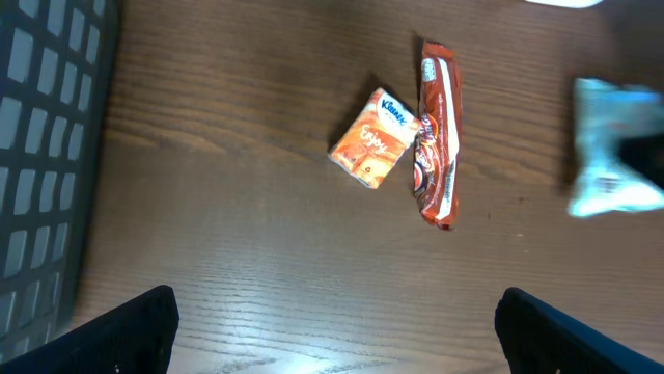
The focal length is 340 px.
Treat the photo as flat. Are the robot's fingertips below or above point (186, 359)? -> In the photo, the robot's fingertips are above point (186, 359).
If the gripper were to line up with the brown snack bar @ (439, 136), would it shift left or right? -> For the brown snack bar @ (439, 136), it's right.
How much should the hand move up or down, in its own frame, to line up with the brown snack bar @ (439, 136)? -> Move the gripper 2.0 centimeters down.
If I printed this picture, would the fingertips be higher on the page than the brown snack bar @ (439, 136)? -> No.
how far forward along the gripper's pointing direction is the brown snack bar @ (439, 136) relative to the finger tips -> Estimated 22.3 centimeters.
